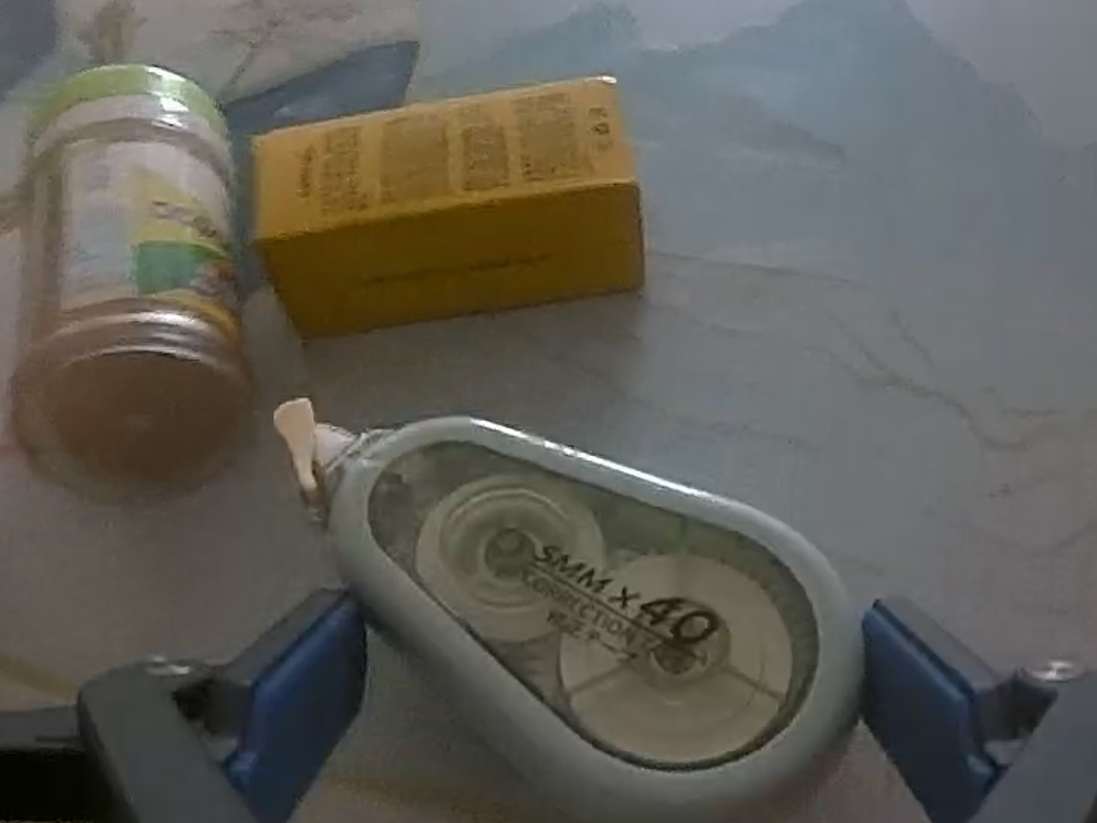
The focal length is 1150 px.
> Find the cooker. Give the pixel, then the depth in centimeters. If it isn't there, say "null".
null
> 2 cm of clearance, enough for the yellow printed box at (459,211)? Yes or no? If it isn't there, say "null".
no
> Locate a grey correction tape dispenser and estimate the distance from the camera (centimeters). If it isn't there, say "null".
(612,624), 13.4 cm
